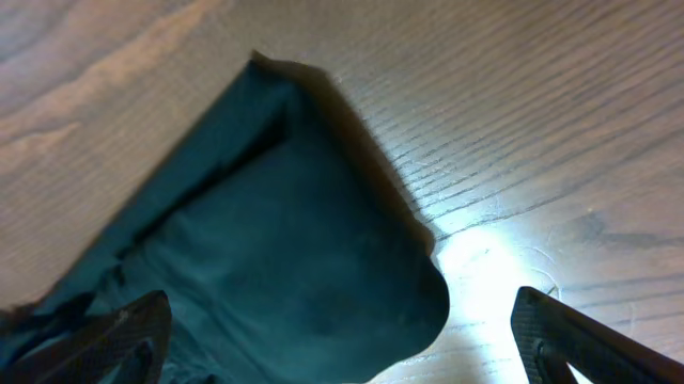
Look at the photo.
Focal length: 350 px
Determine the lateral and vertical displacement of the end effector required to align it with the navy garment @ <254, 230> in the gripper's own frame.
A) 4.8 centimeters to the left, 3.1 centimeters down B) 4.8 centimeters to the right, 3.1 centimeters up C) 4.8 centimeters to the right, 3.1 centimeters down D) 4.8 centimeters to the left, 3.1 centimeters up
A) 4.8 centimeters to the left, 3.1 centimeters down
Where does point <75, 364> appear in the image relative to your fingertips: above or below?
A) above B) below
B) below
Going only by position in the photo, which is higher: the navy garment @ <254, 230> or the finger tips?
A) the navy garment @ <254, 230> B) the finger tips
A) the navy garment @ <254, 230>
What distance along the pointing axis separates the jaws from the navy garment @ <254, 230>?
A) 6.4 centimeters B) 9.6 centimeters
B) 9.6 centimeters
